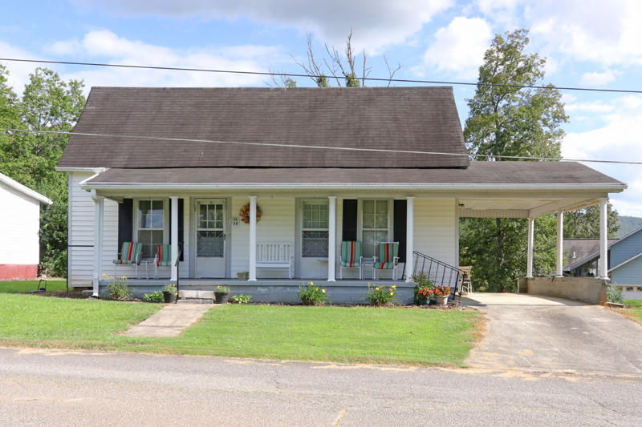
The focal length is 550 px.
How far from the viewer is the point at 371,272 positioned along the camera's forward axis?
13.5 meters

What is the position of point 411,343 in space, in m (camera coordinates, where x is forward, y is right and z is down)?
(8.34, 1.37, 1.98)

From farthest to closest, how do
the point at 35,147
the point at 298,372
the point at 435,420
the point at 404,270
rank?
the point at 35,147 > the point at 404,270 > the point at 298,372 > the point at 435,420

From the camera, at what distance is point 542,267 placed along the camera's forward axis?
26625 mm

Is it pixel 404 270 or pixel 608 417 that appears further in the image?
pixel 404 270

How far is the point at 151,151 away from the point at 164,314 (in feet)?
18.4

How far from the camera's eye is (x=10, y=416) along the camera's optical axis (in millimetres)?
4738

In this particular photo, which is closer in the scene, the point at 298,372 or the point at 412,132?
the point at 298,372

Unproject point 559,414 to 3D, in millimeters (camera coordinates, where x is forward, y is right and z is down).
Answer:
(5164, 2246, 1895)

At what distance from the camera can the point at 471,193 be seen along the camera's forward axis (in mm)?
12406

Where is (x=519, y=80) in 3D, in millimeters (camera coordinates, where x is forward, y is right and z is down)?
(27062, 9794, -6569)

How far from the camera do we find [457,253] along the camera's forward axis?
13484 millimetres

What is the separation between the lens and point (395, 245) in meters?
12.7

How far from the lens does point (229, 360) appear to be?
7.21 m

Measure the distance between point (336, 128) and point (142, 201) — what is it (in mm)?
5549

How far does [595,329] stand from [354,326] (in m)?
4.32

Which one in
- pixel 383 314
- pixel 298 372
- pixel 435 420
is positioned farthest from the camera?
pixel 383 314

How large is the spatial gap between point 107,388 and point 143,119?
11147 millimetres

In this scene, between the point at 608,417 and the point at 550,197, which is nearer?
the point at 608,417

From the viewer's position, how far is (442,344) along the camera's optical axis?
835 cm

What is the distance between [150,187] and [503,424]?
9.35m

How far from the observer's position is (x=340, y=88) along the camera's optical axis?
1678 cm

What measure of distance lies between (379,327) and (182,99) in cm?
1014
